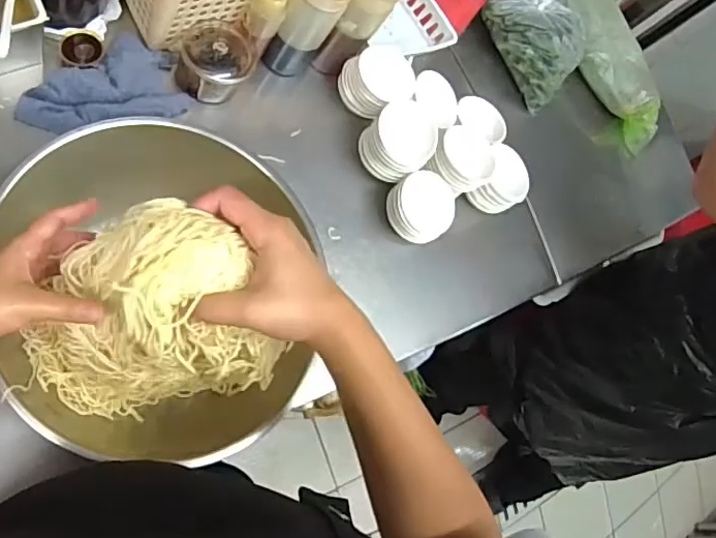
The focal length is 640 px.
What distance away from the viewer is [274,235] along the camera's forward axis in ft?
1.369

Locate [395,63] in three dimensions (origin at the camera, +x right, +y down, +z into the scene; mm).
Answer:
(56, -242, 736)

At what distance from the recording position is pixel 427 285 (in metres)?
0.765

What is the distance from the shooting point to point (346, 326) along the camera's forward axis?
42.0 cm

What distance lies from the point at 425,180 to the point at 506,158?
12.2 cm

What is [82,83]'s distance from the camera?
0.596 meters

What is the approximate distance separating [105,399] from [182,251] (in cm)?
21.9

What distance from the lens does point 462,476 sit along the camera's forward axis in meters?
0.418

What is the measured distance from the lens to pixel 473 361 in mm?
1402

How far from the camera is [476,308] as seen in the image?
2.632ft

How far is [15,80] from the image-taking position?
0.597 metres

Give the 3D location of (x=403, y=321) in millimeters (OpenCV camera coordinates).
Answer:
(54, 59, 743)

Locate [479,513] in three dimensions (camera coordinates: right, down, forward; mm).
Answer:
(91, 160, 411)

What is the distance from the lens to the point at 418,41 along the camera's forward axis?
2.809 ft
